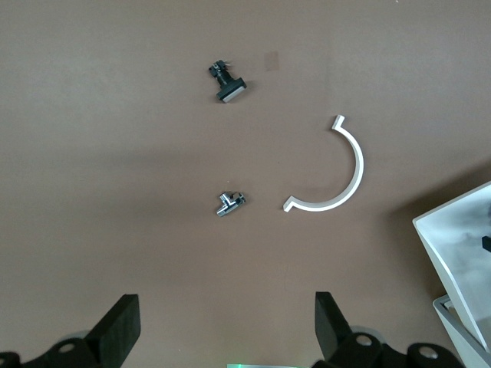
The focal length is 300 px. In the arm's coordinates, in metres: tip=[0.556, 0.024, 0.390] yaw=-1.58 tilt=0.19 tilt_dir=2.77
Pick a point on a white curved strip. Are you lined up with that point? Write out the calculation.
White curved strip: pixel (323, 206)
Where the gripper would land: (256, 163)
Error right in the image ≈ 0.122 m
Error up in the image ≈ -0.079 m
Image right, in the arm's axes = (cos(yaw), sin(yaw)) = (cos(-1.58), sin(-1.58)) = (-0.009, -1.000)
Image up, in the arm's axes = (-sin(yaw), cos(yaw)) = (1.000, -0.009)
Move = error right × image right + error up × image up = 0.122 × (-0.009, -1.000) + (-0.079) × (1.000, -0.009) = (-0.080, -0.121) m
Goal = tip + move = (0.556, 0.024) + (-0.080, -0.121) = (0.476, -0.097) m
Length of the move = √((-0.080)² + (-0.121)²) = 0.145 m
Lined up (within 0.02 m)? 0.145 ≥ 0.02, so no
